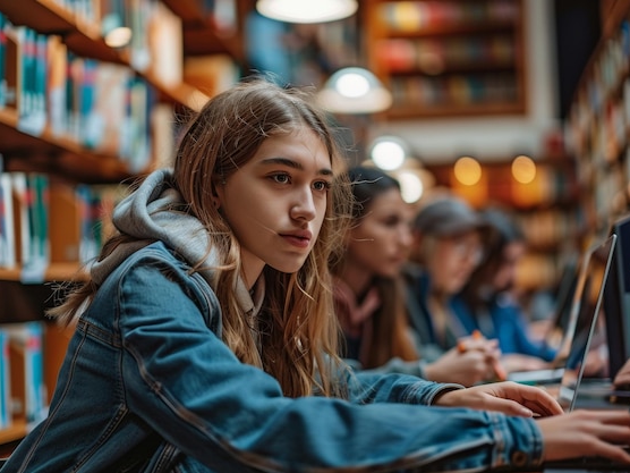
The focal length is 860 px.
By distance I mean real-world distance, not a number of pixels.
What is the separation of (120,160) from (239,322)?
1.72 meters

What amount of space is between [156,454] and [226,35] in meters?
3.10

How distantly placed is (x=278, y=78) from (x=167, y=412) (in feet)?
2.62

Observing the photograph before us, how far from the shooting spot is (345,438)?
88cm

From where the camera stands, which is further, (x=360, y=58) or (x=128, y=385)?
(x=360, y=58)

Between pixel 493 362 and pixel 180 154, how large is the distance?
88cm

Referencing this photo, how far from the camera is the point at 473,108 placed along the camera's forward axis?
9.15m

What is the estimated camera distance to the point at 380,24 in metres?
9.21

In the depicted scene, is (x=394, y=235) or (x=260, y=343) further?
(x=394, y=235)

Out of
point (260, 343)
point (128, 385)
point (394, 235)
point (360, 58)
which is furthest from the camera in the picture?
point (360, 58)

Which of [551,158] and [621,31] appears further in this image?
[551,158]

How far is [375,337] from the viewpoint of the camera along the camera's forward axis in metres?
2.80

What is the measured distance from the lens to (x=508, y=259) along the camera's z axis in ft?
15.2

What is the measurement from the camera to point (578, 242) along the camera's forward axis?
8.19m

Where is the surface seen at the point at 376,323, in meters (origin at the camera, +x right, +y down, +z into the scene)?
(0.20, 0.28, 2.82)

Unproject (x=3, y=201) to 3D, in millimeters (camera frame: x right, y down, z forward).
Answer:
(-760, -86, 2106)

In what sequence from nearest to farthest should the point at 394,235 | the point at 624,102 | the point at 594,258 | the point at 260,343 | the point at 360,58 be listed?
the point at 260,343, the point at 594,258, the point at 394,235, the point at 624,102, the point at 360,58

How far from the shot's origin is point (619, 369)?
1719 mm

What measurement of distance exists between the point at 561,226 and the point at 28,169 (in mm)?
6984

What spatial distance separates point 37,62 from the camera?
225 centimetres

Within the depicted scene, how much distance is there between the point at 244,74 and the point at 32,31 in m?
2.05

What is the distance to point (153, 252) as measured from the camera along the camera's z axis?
1.09m

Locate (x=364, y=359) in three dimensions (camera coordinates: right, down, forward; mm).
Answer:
(158, 393, 2772)
